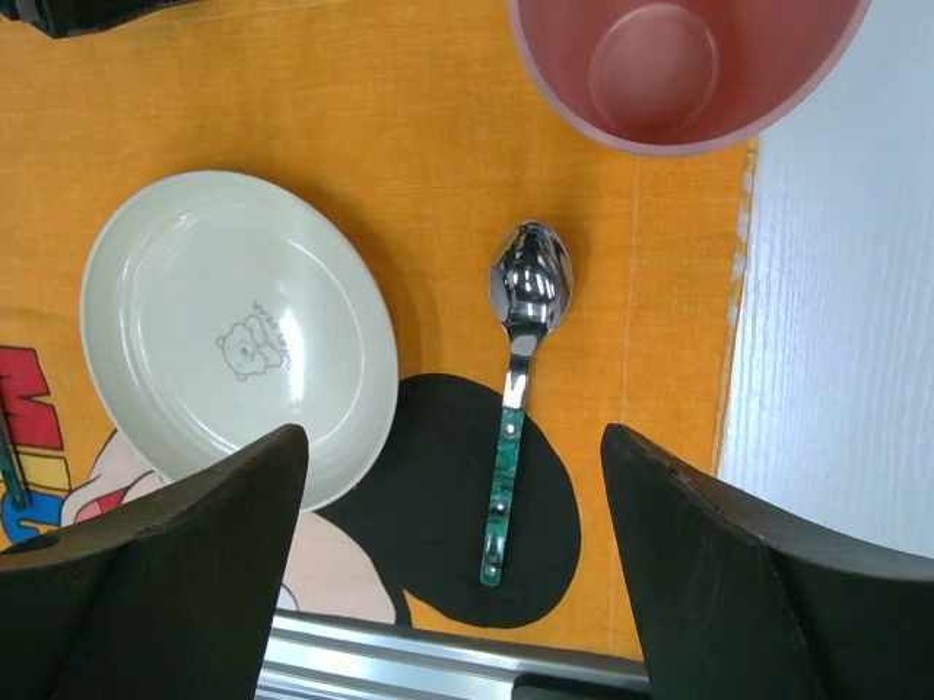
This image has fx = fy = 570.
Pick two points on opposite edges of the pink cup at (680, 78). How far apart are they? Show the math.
Physical size ≈ 7.0 cm
Edge pixels: (533, 78), (823, 78)
Size in the image = 823 - 533 = 290 px
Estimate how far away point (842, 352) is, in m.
0.268
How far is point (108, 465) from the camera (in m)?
0.392
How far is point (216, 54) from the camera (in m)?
0.299
